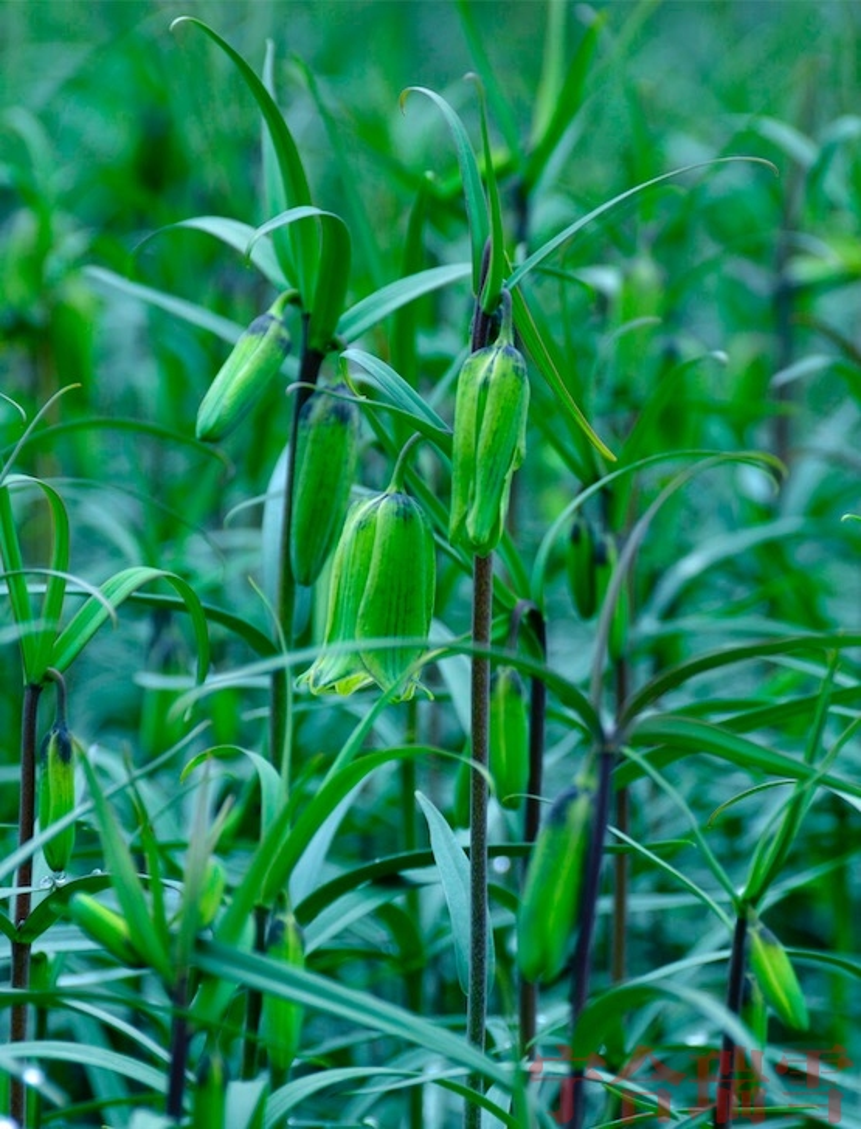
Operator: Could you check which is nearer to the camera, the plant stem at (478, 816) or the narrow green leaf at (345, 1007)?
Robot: the narrow green leaf
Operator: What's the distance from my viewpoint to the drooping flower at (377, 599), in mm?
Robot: 321 millimeters
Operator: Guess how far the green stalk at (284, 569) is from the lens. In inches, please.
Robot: 14.0 inches
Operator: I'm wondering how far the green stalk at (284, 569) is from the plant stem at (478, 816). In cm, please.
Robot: 6.4 centimeters
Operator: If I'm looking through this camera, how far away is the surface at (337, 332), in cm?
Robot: 35.0 centimeters
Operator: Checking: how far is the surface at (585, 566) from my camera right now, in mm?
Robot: 392 millimeters
